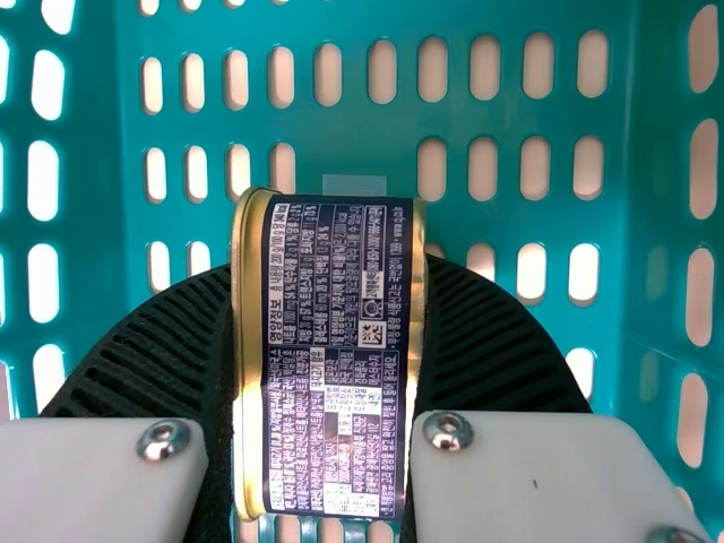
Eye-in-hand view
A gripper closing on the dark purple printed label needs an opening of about 0.036 m.
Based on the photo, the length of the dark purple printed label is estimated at 0.085 m.
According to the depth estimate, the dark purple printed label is 0.112 m from the camera.
